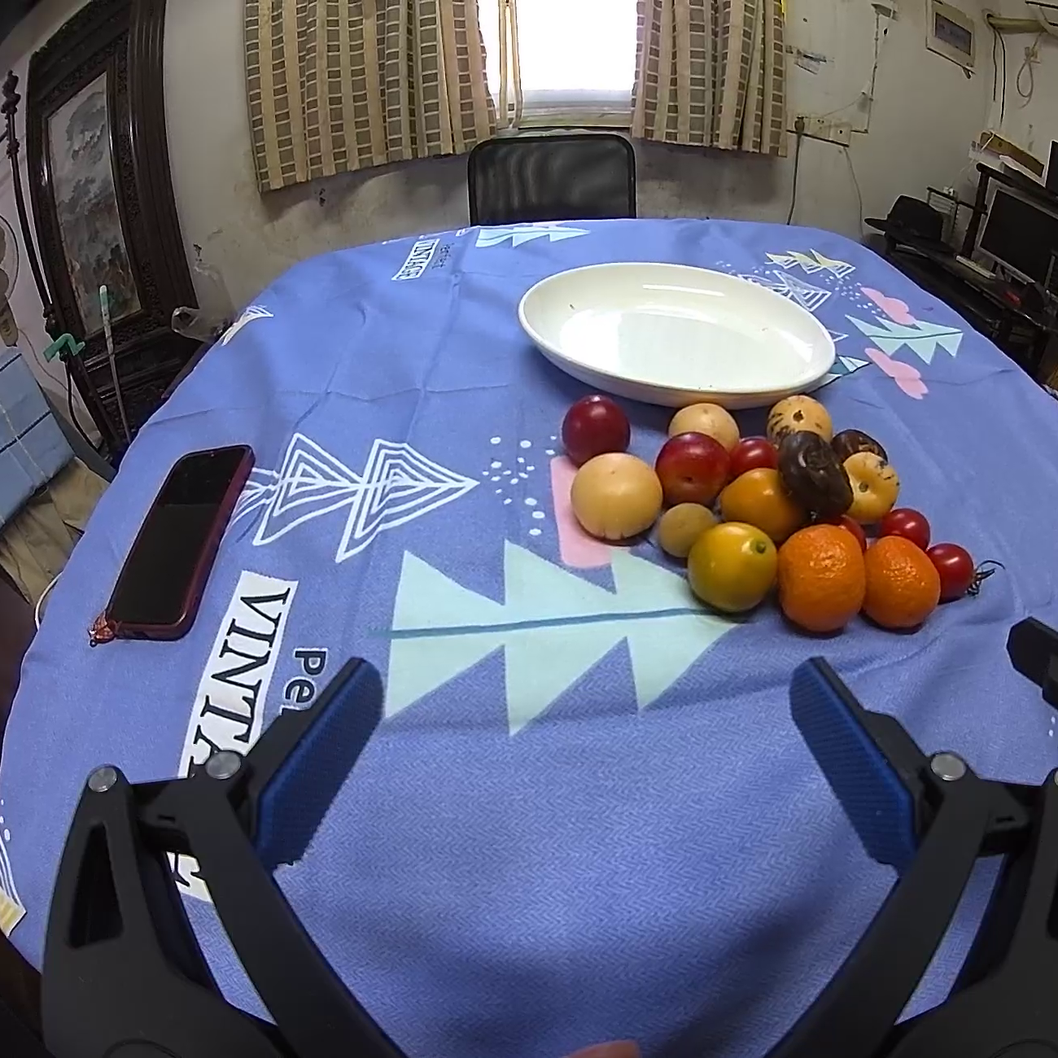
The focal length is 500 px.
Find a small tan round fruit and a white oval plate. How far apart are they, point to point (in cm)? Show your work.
Small tan round fruit: at (614, 490), depth: about 24.0 cm
White oval plate: at (672, 336), depth: about 39.9 cm
Difference in the image plane: about 15.2 cm
Depth difference = 39.9 - 24.0 = 15.9 cm
Distance = sqrt(difference in the image plane^2 + depth difference^2) = sqrt(15.2^2 + 15.9^2) = 22.0 cm
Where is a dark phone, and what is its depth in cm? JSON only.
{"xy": [170, 560], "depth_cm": 22.6}
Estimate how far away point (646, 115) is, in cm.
102.0
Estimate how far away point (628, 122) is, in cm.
111.6
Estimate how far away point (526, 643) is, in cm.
20.5
